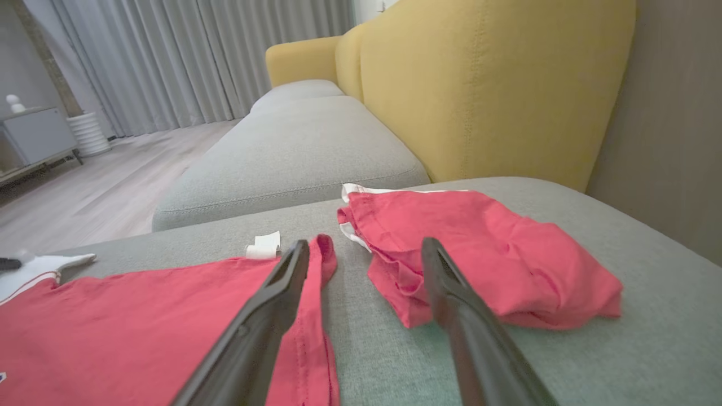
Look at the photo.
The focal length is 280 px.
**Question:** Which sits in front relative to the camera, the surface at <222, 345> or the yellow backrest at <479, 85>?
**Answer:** surface at <222, 345>

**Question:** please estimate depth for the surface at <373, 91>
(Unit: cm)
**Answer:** 111.7

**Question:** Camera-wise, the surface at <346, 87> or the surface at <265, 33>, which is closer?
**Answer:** surface at <346, 87>

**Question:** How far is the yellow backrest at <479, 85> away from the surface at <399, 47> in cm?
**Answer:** 37.1

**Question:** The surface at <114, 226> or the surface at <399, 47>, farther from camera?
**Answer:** surface at <114, 226>

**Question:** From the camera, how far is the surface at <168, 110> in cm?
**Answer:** 311.8

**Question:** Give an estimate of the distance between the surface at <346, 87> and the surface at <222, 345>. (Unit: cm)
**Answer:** 193.6

